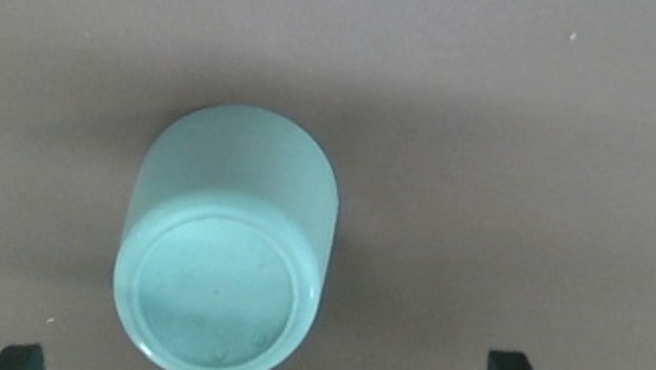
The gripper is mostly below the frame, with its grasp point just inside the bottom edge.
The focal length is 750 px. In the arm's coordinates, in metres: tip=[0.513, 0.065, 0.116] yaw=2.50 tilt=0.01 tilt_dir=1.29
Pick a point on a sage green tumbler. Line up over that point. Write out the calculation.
Sage green tumbler: pixel (233, 208)
Going straight down, the gripper lands at: (280, 300)
Offset right in the picture: about -0.011 m
Offset up in the picture: about 0.027 m
Picture right, in the arm's axes = (cos(yaw), sin(yaw)) = (cos(2.50), sin(2.50)) = (-0.801, 0.598)
Picture up, in the arm's axes = (-sin(yaw), cos(yaw)) = (-0.598, -0.801)
Move = offset right * picture right + offset up * picture up = -0.011 * (-0.801, 0.598) + 0.027 * (-0.598, -0.801) = (-0.007, -0.028) m
Goal = tip + move = (0.513, 0.065) + (-0.007, -0.028) = (0.506, 0.037) m
Distance to move = sqrt((-0.007)^2 + (-0.028)^2) = 0.029 m
Lined up already (within 0.02 m)? 0.029 >= 0.02, so no
